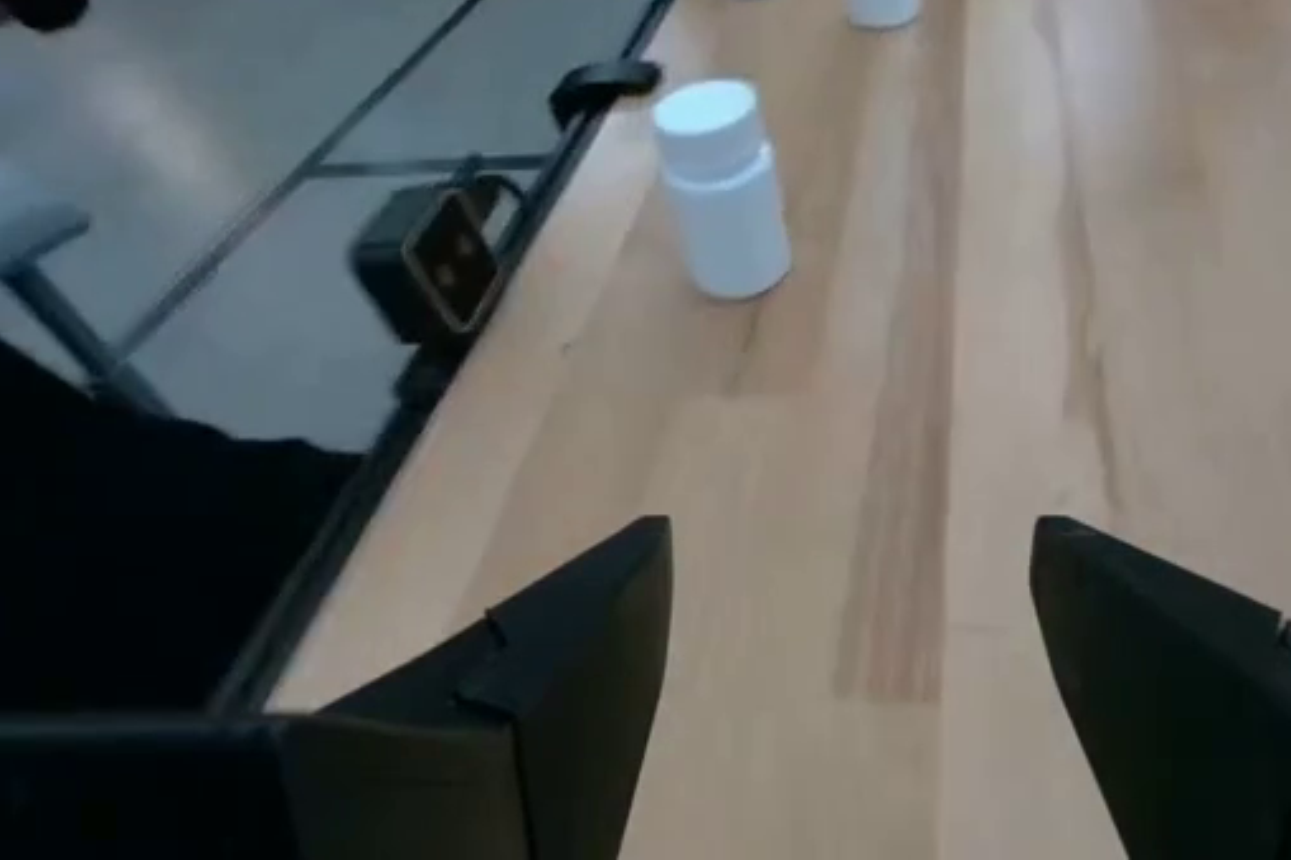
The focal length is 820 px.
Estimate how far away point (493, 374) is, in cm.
31.0
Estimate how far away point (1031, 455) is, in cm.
24.6
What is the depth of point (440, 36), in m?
2.590
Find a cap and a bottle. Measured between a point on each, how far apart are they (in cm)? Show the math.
Cap: pixel (706, 115), depth ≈ 27.5 cm
Bottle: pixel (719, 163), depth ≈ 27.7 cm
Difference across the image ≈ 1.6 cm
Depth difference = 27.7 − 27.5 = 0.2 cm
Distance = √(difference across the image² + depth difference²) = √(1.6² + 0.2²) = 1.6 cm
